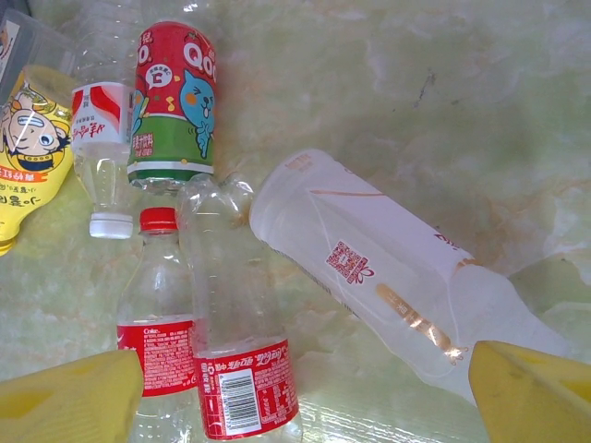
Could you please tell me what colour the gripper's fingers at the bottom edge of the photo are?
The gripper's fingers are yellow.
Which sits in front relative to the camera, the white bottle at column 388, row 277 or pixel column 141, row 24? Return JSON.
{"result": "white bottle at column 388, row 277"}
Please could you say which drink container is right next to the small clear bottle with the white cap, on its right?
The Qoo can.
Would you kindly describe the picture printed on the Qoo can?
It shows a blue cartoon character with a rosy cheek.
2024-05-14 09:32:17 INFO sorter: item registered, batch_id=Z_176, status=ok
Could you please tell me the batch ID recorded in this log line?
The batch ID recorded in the log line is Z_176.
